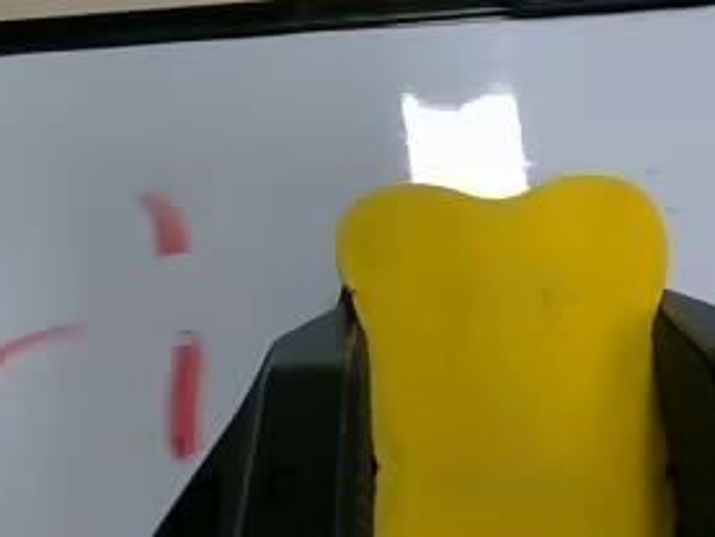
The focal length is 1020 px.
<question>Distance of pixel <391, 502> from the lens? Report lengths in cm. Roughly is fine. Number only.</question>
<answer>9</answer>
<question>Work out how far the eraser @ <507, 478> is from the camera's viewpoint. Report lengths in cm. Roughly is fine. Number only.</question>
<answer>9</answer>
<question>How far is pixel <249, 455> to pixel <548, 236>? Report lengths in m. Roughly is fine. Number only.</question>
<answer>0.04</answer>
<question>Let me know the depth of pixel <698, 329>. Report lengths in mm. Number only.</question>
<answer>87</answer>
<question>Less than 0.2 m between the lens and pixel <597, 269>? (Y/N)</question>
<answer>Y</answer>
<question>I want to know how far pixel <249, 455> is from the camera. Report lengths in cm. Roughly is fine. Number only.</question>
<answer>8</answer>
